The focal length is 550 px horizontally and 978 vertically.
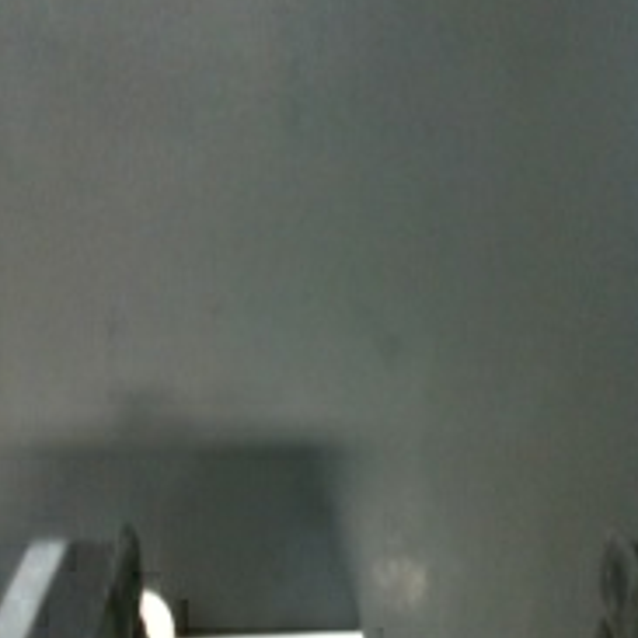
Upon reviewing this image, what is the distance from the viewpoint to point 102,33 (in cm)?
12.0

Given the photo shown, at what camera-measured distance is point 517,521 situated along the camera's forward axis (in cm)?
15.1

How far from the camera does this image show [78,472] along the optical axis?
0.454 ft

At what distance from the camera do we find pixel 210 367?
13.6 cm

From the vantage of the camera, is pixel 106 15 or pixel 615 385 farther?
pixel 615 385

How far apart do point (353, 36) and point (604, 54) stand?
0.061 m

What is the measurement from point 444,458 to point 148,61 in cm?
9.2

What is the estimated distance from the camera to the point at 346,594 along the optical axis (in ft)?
0.495

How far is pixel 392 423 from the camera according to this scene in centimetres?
14.3

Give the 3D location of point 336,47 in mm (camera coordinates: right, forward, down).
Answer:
(4, 124, -35)

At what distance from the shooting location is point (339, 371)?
139 millimetres

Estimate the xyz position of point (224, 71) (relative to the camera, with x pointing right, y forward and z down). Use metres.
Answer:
(-0.021, 0.123, -0.031)

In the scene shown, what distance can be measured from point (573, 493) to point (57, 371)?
13.4 centimetres

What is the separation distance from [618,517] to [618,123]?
0.205ft

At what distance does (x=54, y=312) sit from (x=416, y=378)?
8.8 cm

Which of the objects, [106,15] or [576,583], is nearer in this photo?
[106,15]

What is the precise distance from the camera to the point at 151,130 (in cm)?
12.5

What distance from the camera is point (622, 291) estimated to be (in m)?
0.141

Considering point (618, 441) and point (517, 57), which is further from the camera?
point (618, 441)

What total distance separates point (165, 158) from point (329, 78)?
0.039 meters

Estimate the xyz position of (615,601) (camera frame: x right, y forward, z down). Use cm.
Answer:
(4.5, 8.3, 2.4)
